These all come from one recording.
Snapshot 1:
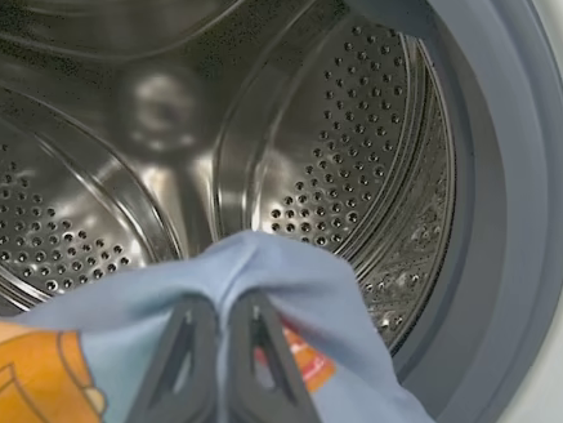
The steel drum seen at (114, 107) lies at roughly 504 mm from the camera.
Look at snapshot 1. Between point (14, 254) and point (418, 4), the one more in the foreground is point (418, 4).
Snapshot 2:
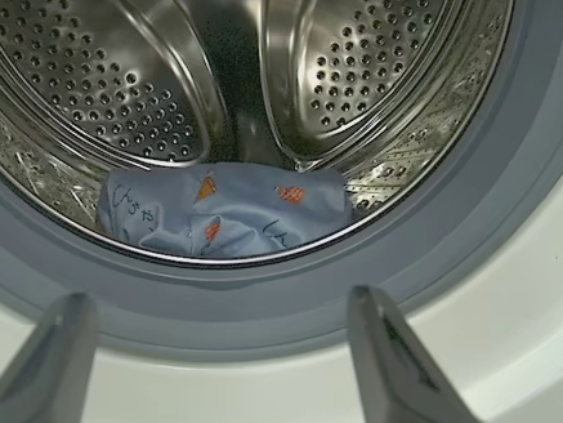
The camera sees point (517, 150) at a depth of 285 mm.
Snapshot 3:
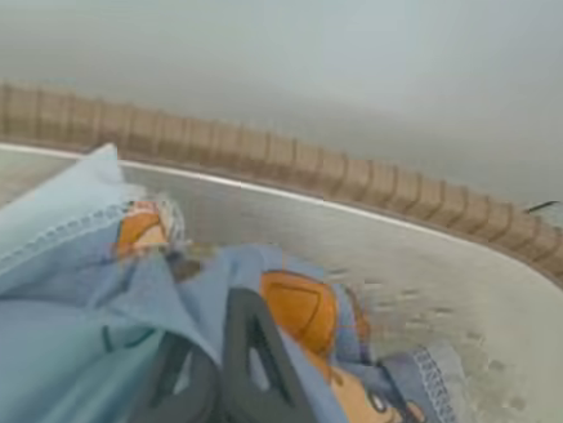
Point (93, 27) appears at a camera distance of 145 mm.
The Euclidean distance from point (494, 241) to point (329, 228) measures 40 mm.
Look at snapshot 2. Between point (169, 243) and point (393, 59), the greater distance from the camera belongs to point (393, 59).
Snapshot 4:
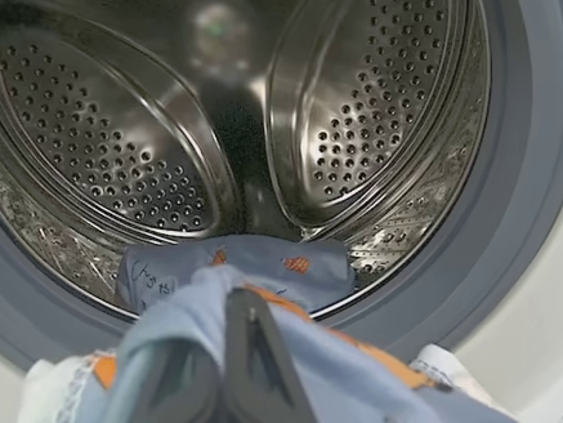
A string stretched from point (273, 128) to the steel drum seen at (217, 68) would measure 77 mm.
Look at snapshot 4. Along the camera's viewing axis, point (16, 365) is 315 mm out.
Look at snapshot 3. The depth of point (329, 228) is 163 mm.
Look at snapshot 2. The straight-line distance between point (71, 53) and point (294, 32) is 199 mm.
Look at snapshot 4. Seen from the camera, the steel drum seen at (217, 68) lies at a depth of 574 mm.
